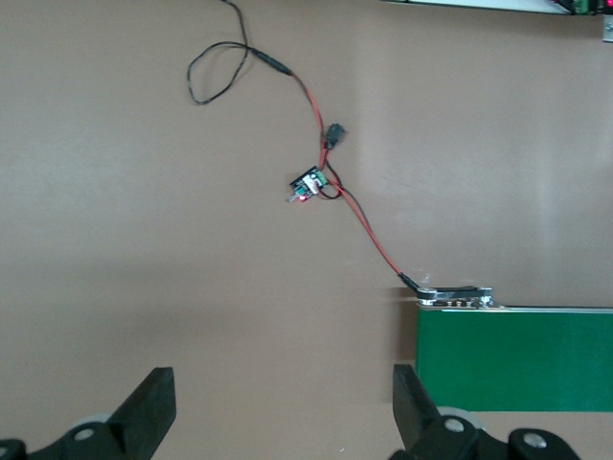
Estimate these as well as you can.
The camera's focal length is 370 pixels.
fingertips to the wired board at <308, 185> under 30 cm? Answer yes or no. No.
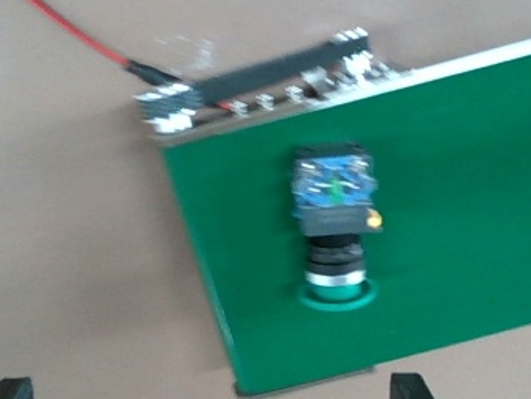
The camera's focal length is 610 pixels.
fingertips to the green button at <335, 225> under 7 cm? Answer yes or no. No.
